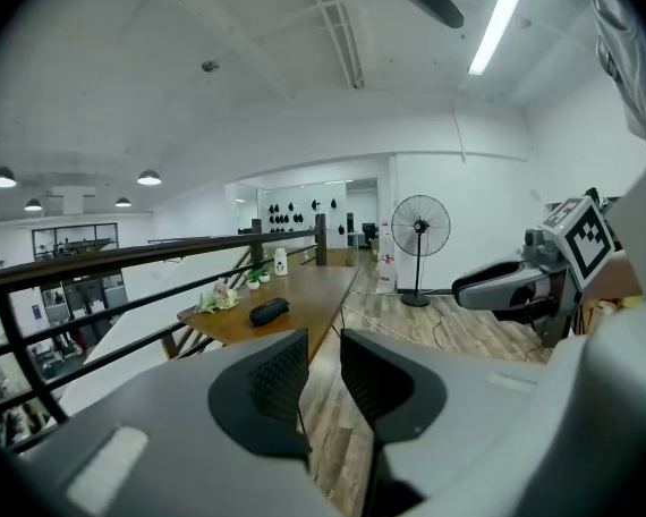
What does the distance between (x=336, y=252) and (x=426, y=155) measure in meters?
2.622

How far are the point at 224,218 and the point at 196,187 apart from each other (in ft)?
3.766

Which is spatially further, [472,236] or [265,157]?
[265,157]

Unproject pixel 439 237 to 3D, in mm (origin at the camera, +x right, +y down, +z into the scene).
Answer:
(1455, -250, 1885)

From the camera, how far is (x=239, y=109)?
95.97 inches

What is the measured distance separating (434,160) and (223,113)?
389.8cm

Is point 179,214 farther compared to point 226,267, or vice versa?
point 179,214

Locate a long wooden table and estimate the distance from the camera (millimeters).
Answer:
(305, 287), 914 millimeters

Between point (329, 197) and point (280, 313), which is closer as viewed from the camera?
point (280, 313)

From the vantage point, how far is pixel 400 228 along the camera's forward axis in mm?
2126

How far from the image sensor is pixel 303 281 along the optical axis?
1.008 m

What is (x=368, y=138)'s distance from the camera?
2118mm

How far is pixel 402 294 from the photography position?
248.5cm

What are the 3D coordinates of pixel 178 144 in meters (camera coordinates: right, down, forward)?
(-3.358, -2.584, 2.753)

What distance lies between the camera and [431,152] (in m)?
1.921

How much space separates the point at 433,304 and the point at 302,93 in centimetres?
394.9

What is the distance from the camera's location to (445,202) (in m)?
2.020

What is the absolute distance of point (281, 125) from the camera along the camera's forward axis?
243.3 cm
